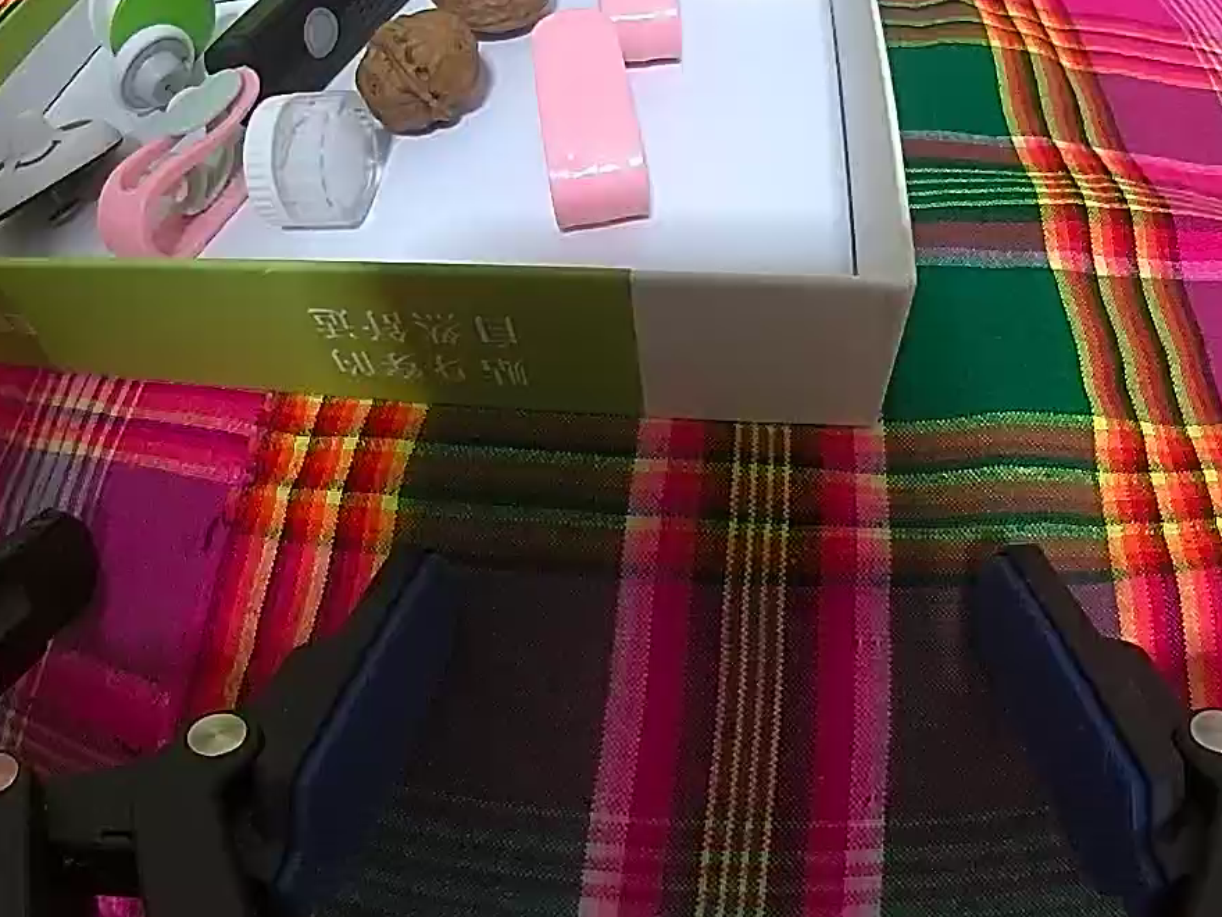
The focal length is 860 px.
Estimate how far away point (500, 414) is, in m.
0.14
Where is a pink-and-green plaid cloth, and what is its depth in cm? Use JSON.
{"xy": [718, 909], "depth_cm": 9.2}
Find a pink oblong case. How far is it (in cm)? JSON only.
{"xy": [588, 118], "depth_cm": 14.9}
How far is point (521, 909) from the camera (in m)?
0.09
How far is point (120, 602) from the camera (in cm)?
11.5
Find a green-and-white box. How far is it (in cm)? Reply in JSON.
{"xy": [757, 300], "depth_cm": 11.2}
